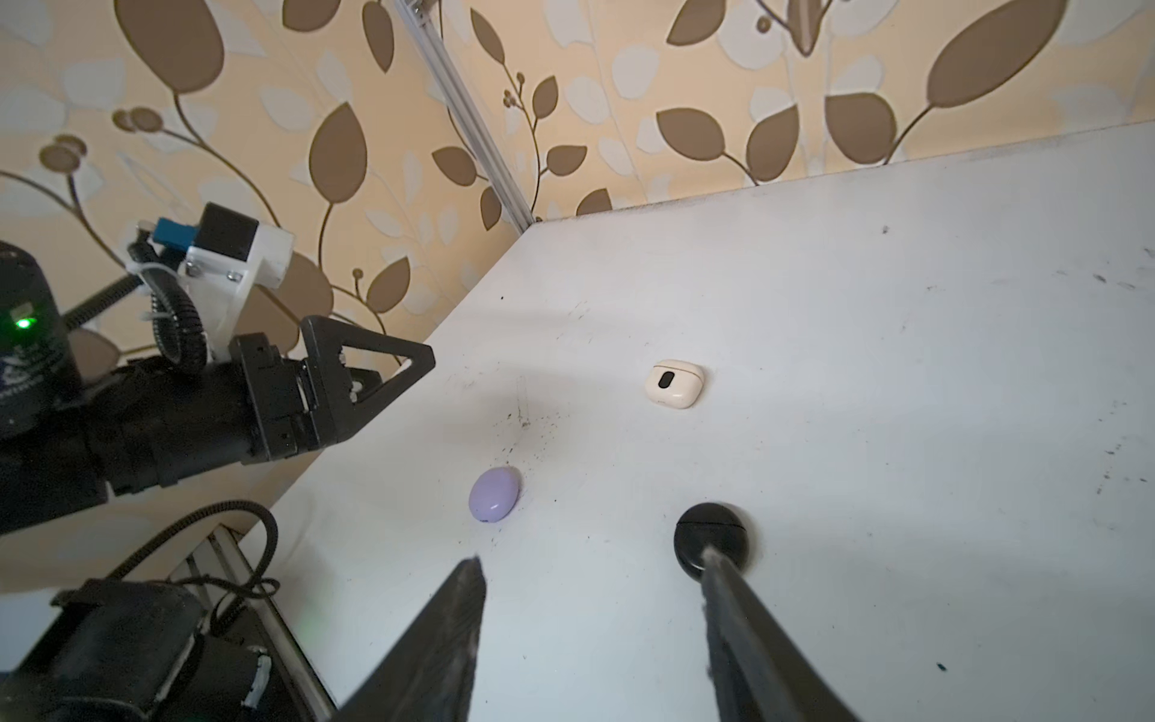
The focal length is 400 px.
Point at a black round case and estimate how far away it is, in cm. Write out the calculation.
Position in the image: (713, 532)
Edges: (674, 547), (747, 531)
Size in pixels = √((747 − 674)² + (547 − 531)²) = 75 px
True size ≈ 4.9 cm
Distance from the camera = focal length × true size ÷ size in pixels = 400 × 4.9 ÷ 75 = 26.1 cm
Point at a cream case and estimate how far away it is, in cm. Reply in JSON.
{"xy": [674, 383], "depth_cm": 37.1}
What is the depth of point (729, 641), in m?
0.076
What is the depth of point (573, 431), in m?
0.415
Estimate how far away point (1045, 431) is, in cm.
24.9
